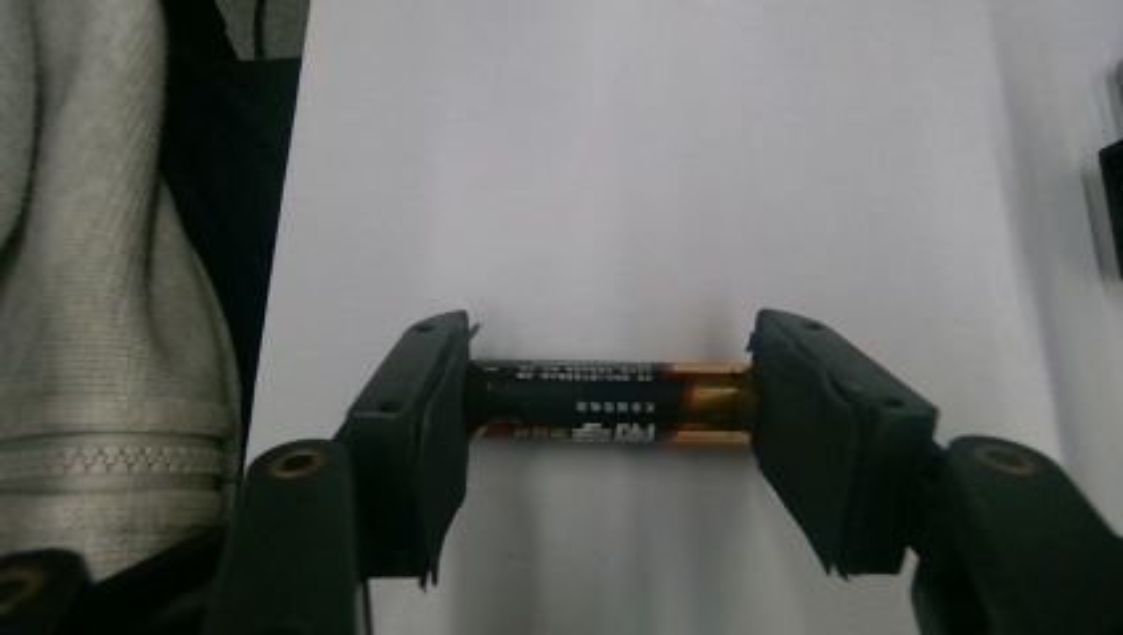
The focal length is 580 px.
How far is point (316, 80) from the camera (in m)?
0.13
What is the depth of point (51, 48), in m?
0.17
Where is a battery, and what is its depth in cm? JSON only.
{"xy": [594, 403], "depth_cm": 9.6}
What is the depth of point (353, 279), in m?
0.12
